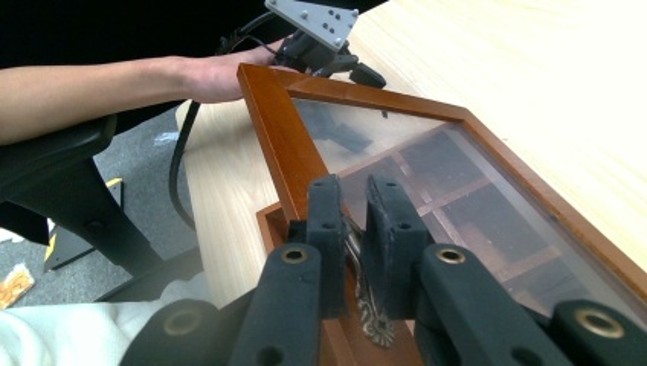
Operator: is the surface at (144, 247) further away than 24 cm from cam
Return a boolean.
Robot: True
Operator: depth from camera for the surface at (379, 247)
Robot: About 8.5 cm
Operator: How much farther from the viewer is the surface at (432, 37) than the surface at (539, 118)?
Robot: About 11.7 cm
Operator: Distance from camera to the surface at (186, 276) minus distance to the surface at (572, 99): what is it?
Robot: About 16.4 cm
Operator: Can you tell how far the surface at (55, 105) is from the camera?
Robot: About 33.7 cm
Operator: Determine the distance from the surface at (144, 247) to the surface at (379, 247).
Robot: About 55.5 cm
